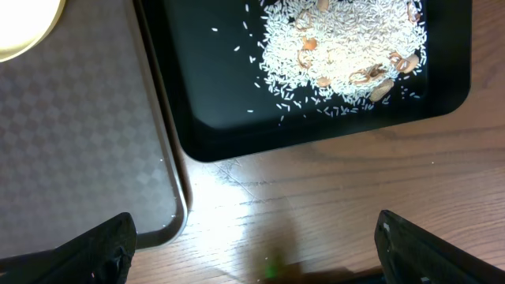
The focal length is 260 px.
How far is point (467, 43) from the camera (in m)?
0.23
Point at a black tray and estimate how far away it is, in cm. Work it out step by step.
Pixel: (204, 118)
Edge pixels: (163, 81), (469, 81)
Apparent size = 469 − 163 = 306 px
Physical size ≈ 28.5 cm
Depth = focal length × physical size ÷ apparent size = 260 × 28.5 ÷ 306 = 24.2 cm
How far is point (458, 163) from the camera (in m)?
0.30
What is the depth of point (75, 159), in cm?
27.4
